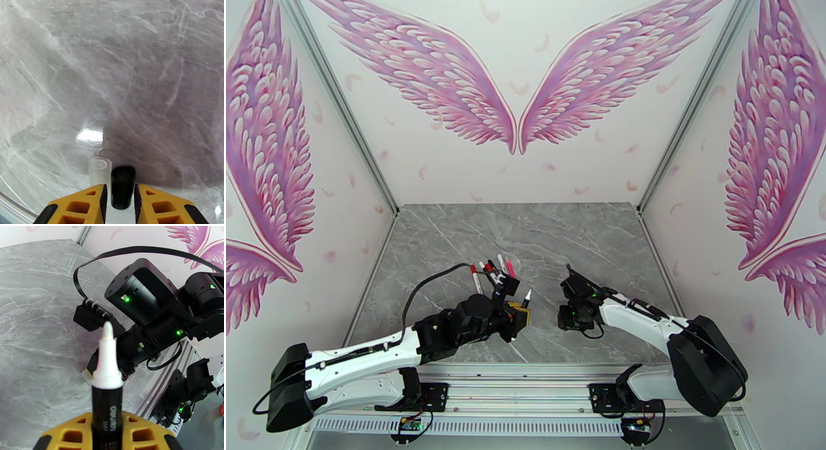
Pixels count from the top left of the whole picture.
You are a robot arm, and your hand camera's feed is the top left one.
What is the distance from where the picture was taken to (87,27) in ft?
0.257

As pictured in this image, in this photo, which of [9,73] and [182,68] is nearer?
[182,68]

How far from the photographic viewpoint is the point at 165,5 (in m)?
0.064

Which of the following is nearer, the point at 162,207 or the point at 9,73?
the point at 162,207

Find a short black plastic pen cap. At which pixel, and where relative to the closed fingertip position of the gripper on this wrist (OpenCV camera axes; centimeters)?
(123, 186), offset (0.0, -0.4, -0.1)

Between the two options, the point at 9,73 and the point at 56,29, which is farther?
the point at 9,73

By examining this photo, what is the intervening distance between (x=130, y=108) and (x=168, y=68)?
1.16 inches

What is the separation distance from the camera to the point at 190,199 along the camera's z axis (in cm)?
9.3

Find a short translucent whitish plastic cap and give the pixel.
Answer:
[99, 172]

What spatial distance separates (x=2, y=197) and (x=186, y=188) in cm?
31.4

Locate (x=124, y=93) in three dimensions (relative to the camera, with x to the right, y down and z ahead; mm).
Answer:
(6, -10, 84)

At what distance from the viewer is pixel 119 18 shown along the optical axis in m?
0.072

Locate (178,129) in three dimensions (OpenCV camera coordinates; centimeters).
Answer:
(3.7, 1.0, 8.2)

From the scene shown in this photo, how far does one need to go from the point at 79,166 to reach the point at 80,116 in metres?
0.040

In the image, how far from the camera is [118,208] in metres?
0.099

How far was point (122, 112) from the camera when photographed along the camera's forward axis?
88mm

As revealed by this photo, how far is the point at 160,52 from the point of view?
0.239 feet

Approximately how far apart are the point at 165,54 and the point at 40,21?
0.277 ft

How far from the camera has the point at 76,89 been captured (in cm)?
9.1
